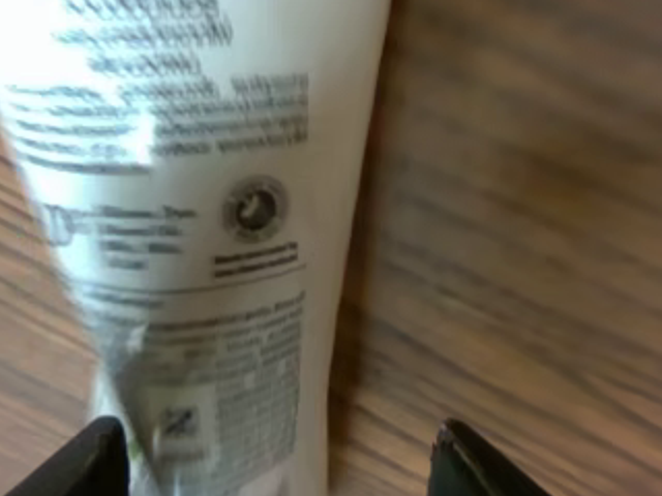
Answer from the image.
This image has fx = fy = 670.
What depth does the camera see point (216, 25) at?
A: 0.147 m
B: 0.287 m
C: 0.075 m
C
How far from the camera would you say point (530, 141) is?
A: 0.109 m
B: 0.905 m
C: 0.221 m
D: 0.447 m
A
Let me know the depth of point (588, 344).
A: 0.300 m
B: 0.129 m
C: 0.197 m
B
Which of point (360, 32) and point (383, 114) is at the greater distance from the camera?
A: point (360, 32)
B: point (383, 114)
B
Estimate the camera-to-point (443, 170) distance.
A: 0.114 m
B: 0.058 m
A
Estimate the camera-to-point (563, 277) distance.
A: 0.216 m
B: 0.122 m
B
